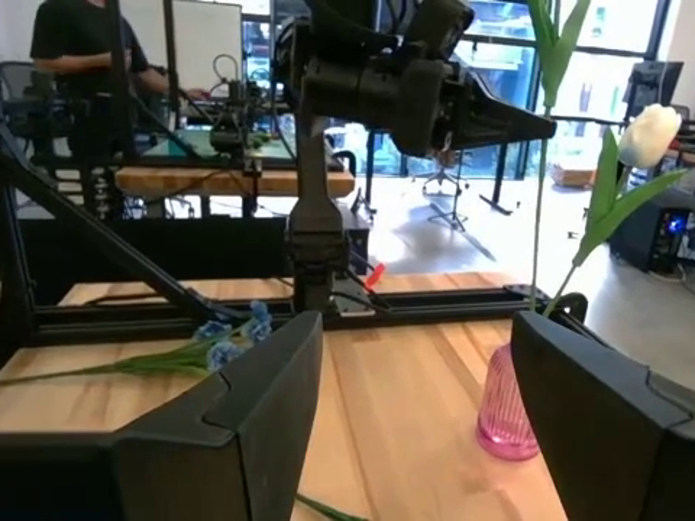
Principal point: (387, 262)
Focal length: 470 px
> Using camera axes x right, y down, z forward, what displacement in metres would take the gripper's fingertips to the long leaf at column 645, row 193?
(0.190, -0.066, 0.248)
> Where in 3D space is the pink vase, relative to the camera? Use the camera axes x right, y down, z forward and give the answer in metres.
(0.118, 0.177, 0.447)
